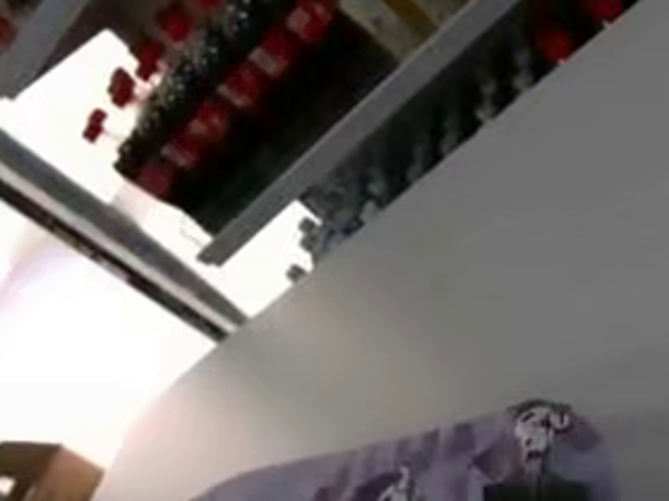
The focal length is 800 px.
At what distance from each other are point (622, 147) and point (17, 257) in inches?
87.99

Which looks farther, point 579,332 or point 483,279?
point 483,279

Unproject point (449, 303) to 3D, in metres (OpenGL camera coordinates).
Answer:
(0.058, -0.026, -0.399)

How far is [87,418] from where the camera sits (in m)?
2.694

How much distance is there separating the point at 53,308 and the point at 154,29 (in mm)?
1193

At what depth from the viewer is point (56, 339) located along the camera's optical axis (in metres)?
2.518

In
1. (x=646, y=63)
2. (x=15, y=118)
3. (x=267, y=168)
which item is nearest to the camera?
(x=646, y=63)

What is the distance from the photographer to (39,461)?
2.605 meters

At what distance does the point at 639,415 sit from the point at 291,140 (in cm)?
96.8

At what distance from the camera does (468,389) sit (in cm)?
33.8

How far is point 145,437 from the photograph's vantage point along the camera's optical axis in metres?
0.676

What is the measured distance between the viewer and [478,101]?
3.939ft

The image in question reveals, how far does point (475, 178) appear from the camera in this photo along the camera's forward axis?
0.463 metres

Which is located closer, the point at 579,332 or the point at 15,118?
the point at 579,332

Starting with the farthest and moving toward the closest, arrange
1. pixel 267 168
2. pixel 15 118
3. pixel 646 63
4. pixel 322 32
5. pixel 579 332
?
pixel 15 118
pixel 267 168
pixel 322 32
pixel 646 63
pixel 579 332

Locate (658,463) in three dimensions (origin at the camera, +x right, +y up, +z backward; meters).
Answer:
(0.097, -0.065, -0.224)

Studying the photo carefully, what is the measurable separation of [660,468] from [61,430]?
8.960 ft

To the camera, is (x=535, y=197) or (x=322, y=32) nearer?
(x=535, y=197)

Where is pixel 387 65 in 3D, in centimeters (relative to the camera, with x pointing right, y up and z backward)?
(7.4, 24.2, -108.4)

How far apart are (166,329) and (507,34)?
1.557 metres

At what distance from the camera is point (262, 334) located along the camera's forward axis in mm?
598

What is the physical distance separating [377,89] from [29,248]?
1564mm

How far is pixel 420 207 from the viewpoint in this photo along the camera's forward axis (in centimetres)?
50.1
